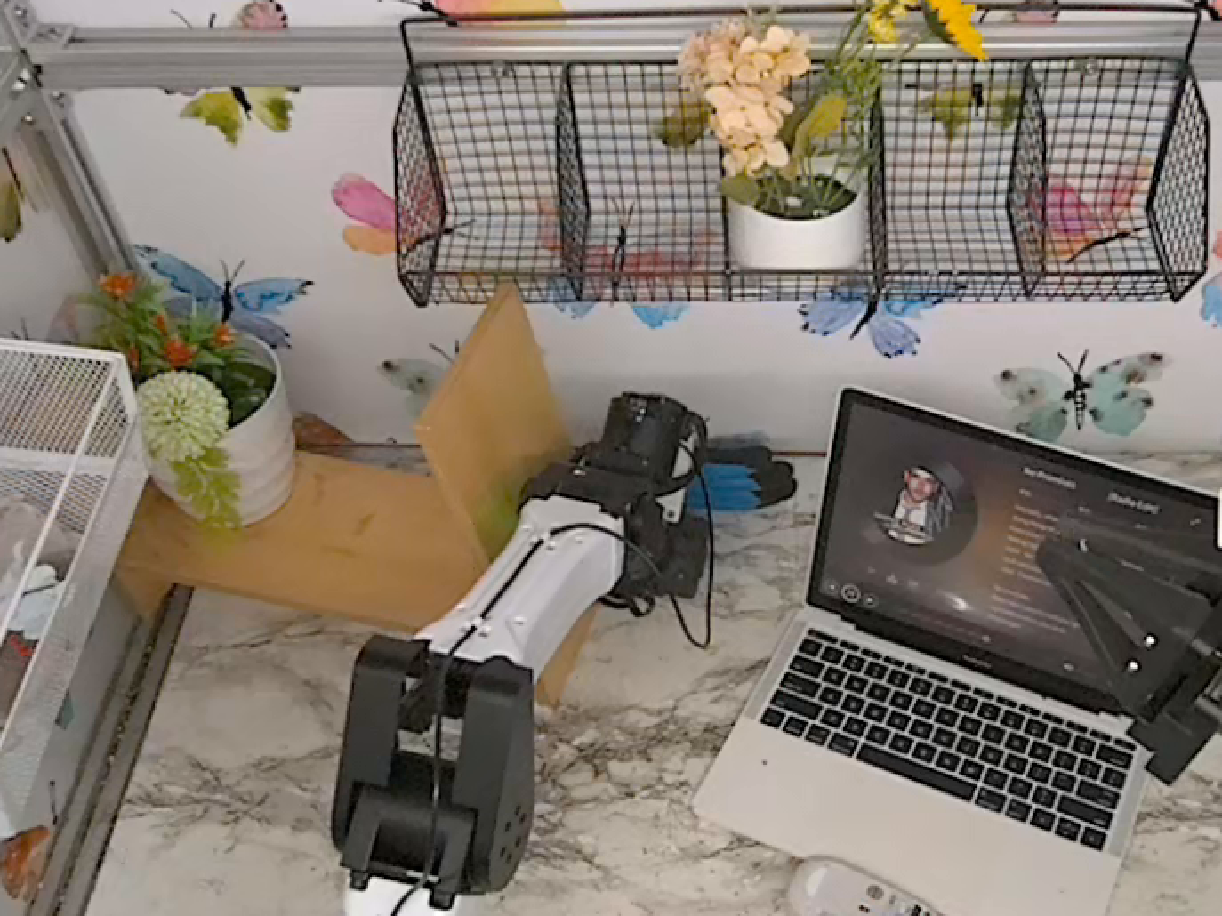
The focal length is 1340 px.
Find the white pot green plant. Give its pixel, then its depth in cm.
(216, 420), 95.6 cm
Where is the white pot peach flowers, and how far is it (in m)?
(797, 137), 0.879 m
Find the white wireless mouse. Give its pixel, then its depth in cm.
(844, 902), 92.2 cm
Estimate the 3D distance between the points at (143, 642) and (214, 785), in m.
0.21
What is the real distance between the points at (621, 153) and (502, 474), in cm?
26.8
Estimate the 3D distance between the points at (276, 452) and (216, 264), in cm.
20.2
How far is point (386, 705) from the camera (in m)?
0.70
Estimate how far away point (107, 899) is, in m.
0.96
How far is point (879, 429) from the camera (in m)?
1.00
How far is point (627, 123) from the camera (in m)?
0.98
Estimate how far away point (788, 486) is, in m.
1.18
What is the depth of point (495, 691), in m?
0.68
